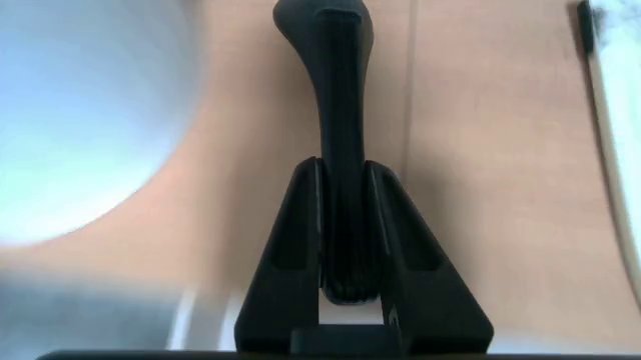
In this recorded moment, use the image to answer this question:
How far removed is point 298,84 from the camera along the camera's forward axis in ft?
0.603

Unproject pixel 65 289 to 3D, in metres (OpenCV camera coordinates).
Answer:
(-0.128, 0.056, 0.165)

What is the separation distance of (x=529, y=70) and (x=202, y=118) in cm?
18.5

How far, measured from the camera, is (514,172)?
0.167 m

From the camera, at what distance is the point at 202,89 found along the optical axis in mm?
182

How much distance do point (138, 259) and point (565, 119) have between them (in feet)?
0.771

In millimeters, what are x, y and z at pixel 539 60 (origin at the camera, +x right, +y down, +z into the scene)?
(126, -68, 184)

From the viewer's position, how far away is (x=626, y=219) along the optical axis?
0.149 metres

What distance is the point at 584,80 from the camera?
176 mm

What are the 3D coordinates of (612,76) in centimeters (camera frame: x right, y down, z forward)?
(15.2, -5.3, 16.7)

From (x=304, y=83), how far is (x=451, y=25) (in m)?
0.094

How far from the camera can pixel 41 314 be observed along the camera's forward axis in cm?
16.4

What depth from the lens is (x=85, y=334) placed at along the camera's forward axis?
0.161m

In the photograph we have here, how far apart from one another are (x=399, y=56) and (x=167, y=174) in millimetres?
145

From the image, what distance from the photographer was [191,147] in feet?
0.579

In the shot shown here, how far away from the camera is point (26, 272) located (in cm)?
16.7

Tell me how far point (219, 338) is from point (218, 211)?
6.1 centimetres

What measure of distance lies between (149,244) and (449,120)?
0.172 metres
